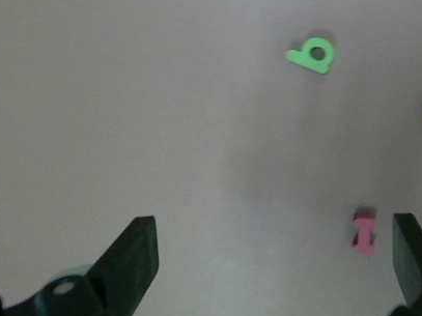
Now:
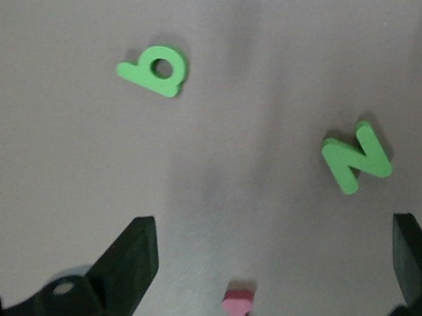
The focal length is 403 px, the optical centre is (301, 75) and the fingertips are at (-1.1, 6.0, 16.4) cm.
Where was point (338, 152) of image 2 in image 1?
out of view
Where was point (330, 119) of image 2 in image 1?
out of view
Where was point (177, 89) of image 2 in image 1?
[328, 67]
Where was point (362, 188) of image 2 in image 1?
out of view
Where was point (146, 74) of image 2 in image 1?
[306, 57]
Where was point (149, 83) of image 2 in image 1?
[308, 63]
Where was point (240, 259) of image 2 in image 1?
[364, 189]
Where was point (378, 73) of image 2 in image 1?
out of view
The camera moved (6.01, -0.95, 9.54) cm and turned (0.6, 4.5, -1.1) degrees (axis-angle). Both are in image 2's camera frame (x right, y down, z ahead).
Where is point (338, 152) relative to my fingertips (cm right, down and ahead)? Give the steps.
Same point in image 1: out of view, so can't triangulate
Depth ≈ 21.2 cm
Right of the camera = (x − centre x) × depth ÷ focal length = (338 − 301) × 21.2 ÷ 403 = 1.9 cm
Down from the camera = (y − centre y) × depth ÷ focal length = (152 − 75) × 21.2 ÷ 403 = 4.1 cm
Offset = (right, down, depth) − fingertips = (1.9, 4.1, 21.2) − (-1.1, 6.0, 16.4) = (3.0, -1.9, 4.8) cm
Between the fingers? no
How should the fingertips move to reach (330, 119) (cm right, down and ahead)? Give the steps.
Same point in image 1: out of view, so can't triangulate
Depth ≈ 21.6 cm
Right of the camera = (x − centre x) × depth ÷ focal length = (330 − 301) × 21.6 ÷ 403 = 1.6 cm
Down from the camera = (y − centre y) × depth ÷ focal length = (119 − 75) × 21.6 ÷ 403 = 2.4 cm
Offset = (right, down, depth) − fingertips = (1.6, 2.4, 21.6) − (-1.1, 6.0, 16.4) = (2.7, -3.6, 5.2) cm
Between the fingers? no
